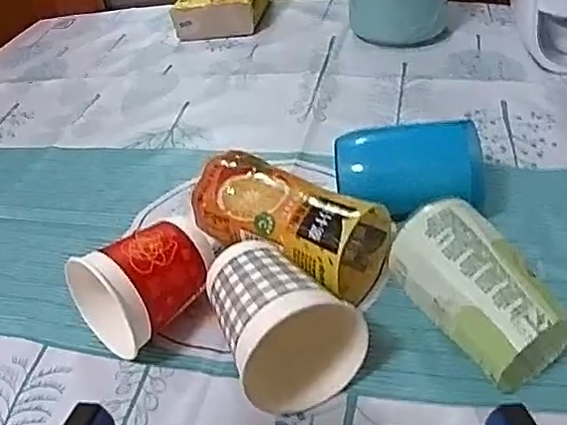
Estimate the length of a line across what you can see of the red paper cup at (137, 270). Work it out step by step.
Physical size ≈ 5.8 cm
Endpoints: (111, 243), (178, 314)
Size in the image = √((178 - 111)² + (314 - 243)²) = 98 px
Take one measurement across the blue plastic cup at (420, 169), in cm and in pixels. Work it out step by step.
Physical size ≈ 9.9 cm
Endpoints: (336, 179), (482, 162)
Size in the image = √((482 - 336)² + (179 - 162)²) = 147 px
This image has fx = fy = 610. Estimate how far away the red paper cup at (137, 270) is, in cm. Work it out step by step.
Depth = focal length · physical size / size in the image = 610 · 5.8 / 98 = 36.1 cm
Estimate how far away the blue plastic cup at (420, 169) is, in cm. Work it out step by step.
Depth = focal length · physical size / size in the image = 610 · 9.9 / 147 = 41.1 cm
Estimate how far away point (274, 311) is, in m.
0.298
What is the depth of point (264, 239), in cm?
38.0
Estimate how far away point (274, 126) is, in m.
0.549
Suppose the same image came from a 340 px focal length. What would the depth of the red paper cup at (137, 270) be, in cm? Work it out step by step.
Depth = focal length · physical size / size in the image = 340 · 5.8 / 98 = 20.1 cm
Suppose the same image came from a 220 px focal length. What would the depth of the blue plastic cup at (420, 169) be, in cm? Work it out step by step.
Depth = focal length · physical size / size in the image = 220 · 9.9 / 147 = 14.8 cm
